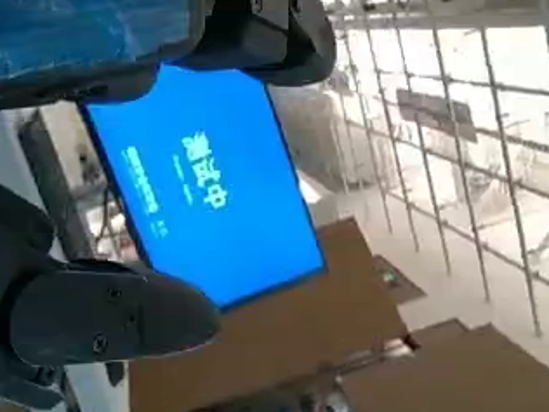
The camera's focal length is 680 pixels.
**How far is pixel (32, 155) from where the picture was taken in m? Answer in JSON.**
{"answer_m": 1.14}

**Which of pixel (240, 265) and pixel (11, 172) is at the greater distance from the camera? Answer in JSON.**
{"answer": "pixel (240, 265)"}

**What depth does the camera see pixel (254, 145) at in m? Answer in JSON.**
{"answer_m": 1.31}

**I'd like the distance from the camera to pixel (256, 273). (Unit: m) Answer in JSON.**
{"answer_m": 1.34}

